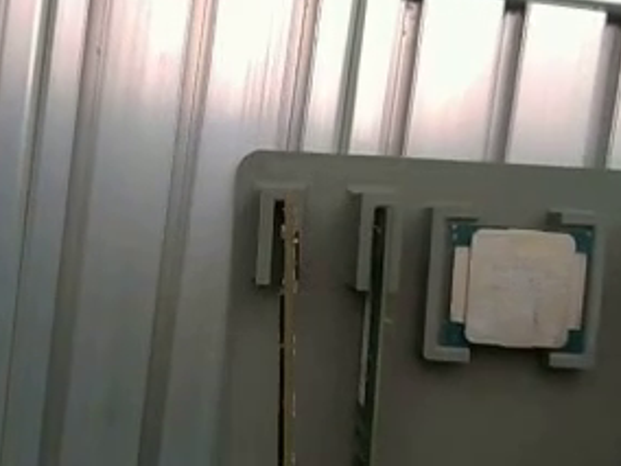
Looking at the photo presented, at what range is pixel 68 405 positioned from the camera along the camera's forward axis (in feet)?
1.085

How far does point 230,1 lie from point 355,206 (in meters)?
0.093

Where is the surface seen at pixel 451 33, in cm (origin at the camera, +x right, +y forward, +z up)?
(5.3, 34.2, 7.6)

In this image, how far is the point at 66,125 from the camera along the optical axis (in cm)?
33.0

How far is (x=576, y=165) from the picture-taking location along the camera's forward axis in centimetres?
34.6

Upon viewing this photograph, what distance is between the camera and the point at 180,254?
1.096 ft

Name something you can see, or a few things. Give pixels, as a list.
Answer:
- ram [285, 370]

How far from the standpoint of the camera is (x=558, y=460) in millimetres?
341

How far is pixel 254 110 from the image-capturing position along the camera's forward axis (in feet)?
1.101

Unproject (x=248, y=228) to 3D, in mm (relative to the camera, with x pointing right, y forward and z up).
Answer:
(-25, 332, 2)

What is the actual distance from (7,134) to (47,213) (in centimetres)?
3.4

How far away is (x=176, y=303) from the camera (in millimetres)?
334

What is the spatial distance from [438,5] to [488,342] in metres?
0.130

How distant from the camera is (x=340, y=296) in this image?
33.2 centimetres

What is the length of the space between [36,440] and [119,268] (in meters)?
0.077
